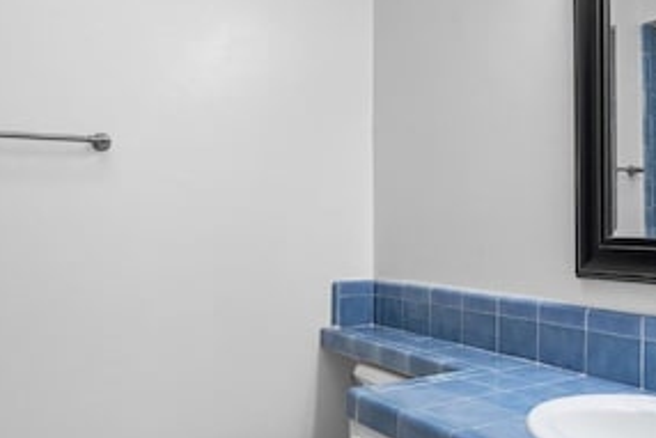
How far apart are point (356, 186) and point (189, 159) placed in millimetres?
564

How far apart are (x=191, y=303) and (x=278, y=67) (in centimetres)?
77

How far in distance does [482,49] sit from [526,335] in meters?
0.78

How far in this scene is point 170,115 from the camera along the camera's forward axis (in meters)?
2.08

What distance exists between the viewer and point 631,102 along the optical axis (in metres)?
1.45

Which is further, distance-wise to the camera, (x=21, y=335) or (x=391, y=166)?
(x=391, y=166)

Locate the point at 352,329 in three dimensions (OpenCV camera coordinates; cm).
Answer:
(9, 36, 230)

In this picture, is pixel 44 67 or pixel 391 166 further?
pixel 391 166

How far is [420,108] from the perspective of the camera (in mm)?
2144

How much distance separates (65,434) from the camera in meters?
1.96

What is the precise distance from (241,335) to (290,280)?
224mm

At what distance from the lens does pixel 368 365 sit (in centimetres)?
209

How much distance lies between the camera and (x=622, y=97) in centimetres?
147

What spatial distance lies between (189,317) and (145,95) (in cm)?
64

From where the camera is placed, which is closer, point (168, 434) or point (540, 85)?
point (540, 85)

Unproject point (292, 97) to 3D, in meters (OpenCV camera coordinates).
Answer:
(-0.10, -0.38, 2.26)

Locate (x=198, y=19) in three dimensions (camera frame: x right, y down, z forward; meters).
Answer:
(-0.36, -0.58, 2.12)

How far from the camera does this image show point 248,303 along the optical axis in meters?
2.19

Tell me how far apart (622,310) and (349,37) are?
1324 millimetres

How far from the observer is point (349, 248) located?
236 cm

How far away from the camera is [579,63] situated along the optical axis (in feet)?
5.09
